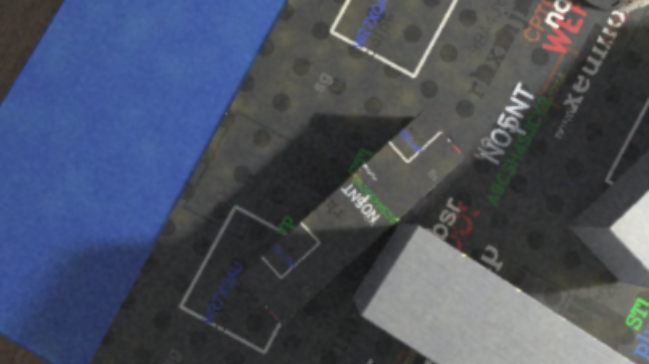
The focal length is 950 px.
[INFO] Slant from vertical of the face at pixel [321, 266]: 90°
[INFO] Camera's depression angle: 88°
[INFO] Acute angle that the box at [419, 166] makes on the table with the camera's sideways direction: 42°
